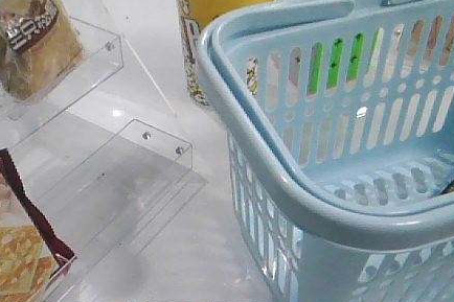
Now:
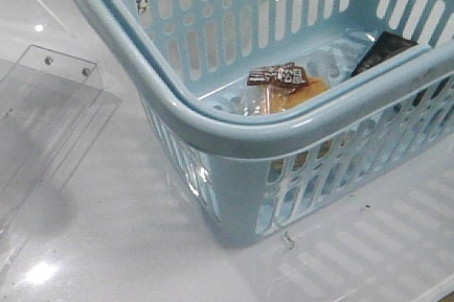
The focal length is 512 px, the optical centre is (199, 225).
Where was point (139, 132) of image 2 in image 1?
[220, 213]
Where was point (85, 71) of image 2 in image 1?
[179, 150]
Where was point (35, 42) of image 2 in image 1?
[138, 117]
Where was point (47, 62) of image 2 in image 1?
[145, 136]
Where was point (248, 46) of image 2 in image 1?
[339, 150]
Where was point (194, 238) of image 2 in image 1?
out of view
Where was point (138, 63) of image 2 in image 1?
[255, 143]
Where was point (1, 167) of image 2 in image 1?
[84, 225]
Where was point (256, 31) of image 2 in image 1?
[350, 138]
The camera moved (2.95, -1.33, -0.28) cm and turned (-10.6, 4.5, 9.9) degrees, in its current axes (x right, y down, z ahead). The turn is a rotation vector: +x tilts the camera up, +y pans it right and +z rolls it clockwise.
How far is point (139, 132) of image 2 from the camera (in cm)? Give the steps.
Same point in image 1: (220, 213)
Lens distortion: small
Corrected for the turn = (220, 213) rotated by (10.6, -4.5, -9.9) degrees = (169, 117)
Disparity in x = 169 - 139 = 30 px
Pixels from centre = 169 - 199 = -30 px
Depth = (focal length * move right - pixels from centre * move ahead) / disparity = (512 * 2.95 - (-30) * (-0.28)) / 30 = (1510.4 - 8.4) / 30 = 1502 / 30 = 50.1 cm
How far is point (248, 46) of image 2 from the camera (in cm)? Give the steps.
Same point in image 1: (339, 150)
Lens distortion: small
Corrected for the turn = (339, 150) rotated by (10.6, -4.5, -9.9) degrees = (279, 31)
Disparity in x = 279 - 248 = 31 px
Pixels from centre = 279 - 199 = 80 px
Depth = (focal length * move right - pixels from centre * move ahead) / disparity = (512 * 2.95 - 80 * (-0.28)) / 31 = (1510.4 - (-22.4)) / 31 = 1532.8 / 31 = 49.4 cm
